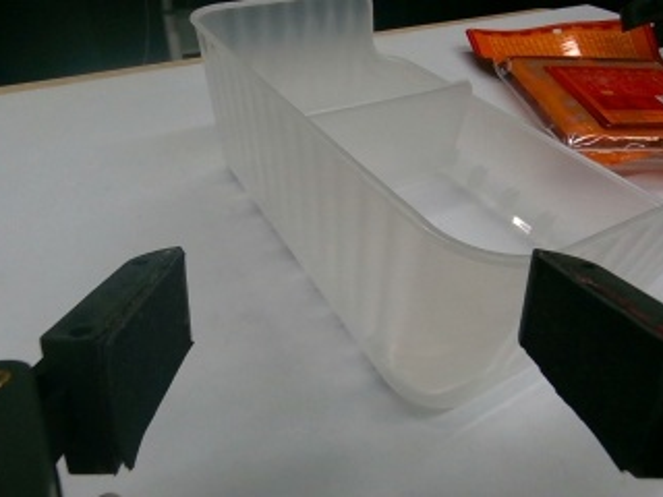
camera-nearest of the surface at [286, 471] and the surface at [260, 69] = the surface at [286, 471]
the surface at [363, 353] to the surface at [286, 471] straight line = 5.9 cm
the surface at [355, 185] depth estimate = 14.3 cm
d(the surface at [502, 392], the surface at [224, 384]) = 11.4 cm
